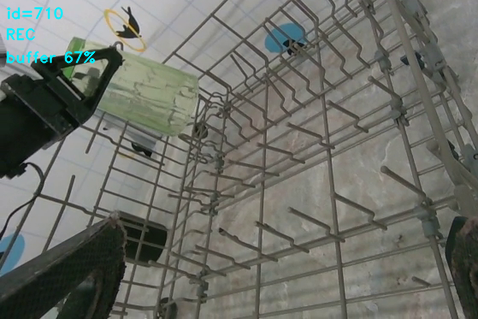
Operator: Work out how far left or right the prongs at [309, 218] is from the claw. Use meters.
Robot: right by 0.033
